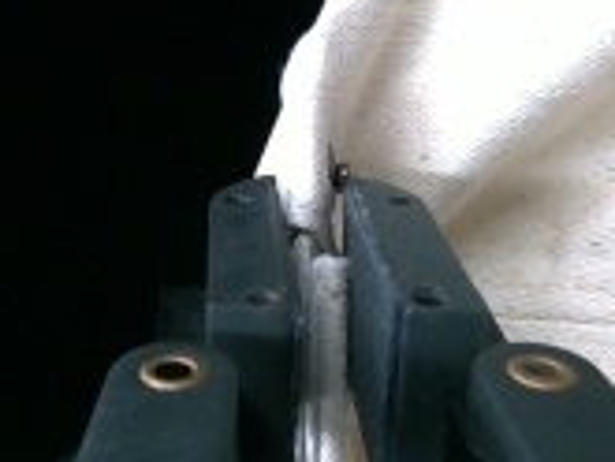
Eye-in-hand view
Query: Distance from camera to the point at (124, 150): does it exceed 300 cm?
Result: No.
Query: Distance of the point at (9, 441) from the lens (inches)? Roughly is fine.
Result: 45
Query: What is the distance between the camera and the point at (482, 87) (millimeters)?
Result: 166
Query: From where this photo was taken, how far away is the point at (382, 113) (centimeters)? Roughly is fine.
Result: 16
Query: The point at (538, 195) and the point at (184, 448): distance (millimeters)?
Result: 138
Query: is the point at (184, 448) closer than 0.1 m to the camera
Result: Yes.
